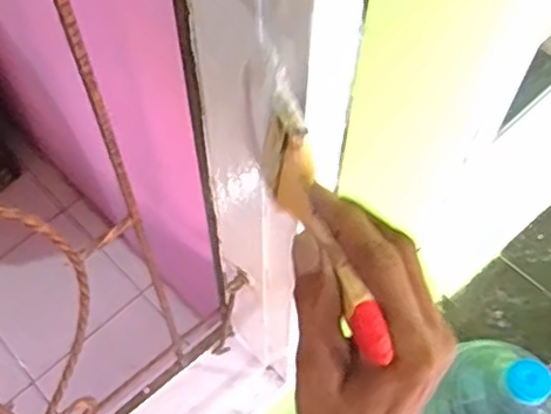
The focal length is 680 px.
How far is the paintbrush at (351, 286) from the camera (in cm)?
32.4
